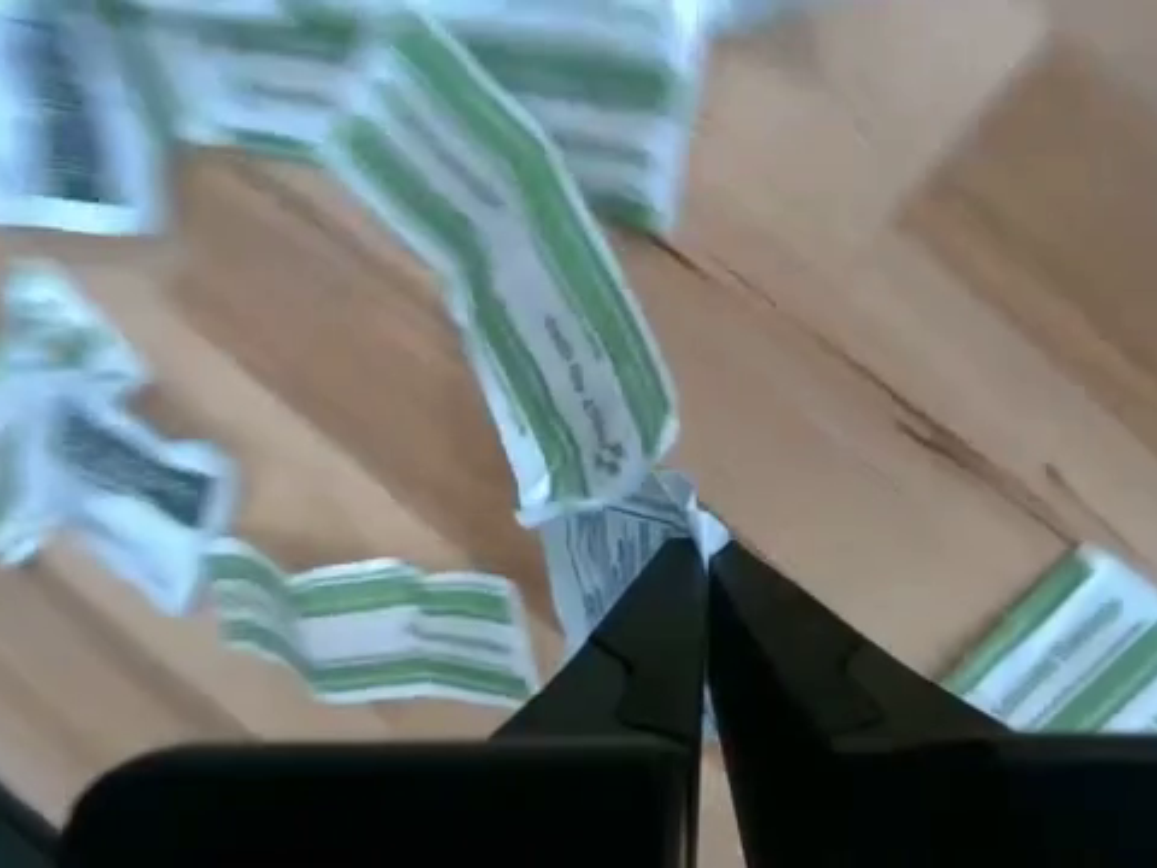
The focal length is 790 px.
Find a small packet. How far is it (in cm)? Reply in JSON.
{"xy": [437, 148], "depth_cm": 12.5}
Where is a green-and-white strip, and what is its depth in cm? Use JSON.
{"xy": [389, 630], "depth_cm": 16.4}
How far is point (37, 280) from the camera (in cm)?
16.1
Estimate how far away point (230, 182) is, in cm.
14.0
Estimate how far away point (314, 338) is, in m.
0.147
